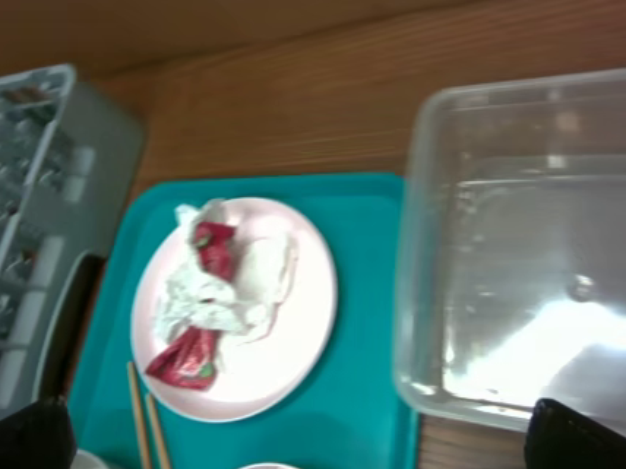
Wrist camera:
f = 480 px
I'm trying to aim at the teal tray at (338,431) — tell me the sideways and up/down shift. Report lengths in m.
0.028 to the right / 0.187 down

how far ahead along the gripper direction is the wooden chopstick at (136,414)
Report lengths in m.
0.233

Align with the wooden chopstick at (136,414): left or right?
left

How far must the end effector move forward until its tips are level with the teal tray, in m?
0.181

